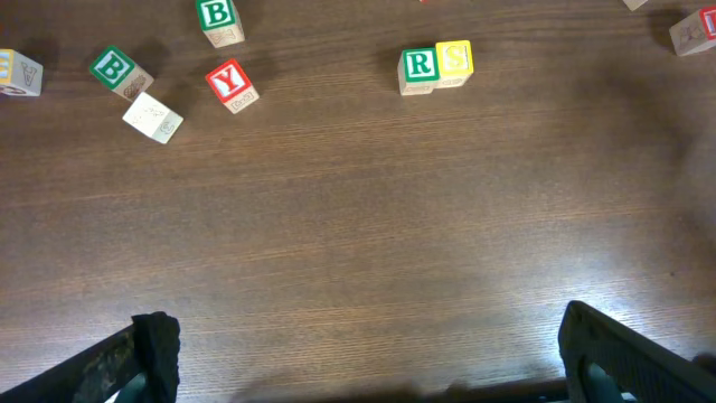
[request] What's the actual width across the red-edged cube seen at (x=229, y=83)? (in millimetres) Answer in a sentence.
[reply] A gripper closing on the red-edged cube seen at (x=229, y=83) needs an opening of about 29 mm.
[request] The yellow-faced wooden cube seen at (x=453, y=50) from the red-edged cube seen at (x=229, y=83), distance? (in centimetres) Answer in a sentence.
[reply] The segment joining the yellow-faced wooden cube seen at (x=453, y=50) and the red-edged cube seen at (x=229, y=83) has a length of 19.6 cm.
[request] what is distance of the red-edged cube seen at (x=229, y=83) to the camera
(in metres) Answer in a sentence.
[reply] From the viewpoint of this photo, the red-edged cube seen at (x=229, y=83) is 0.310 m away.
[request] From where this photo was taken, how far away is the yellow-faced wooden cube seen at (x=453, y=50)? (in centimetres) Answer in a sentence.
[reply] In this image, the depth of the yellow-faced wooden cube seen at (x=453, y=50) is roughly 31.7 cm.
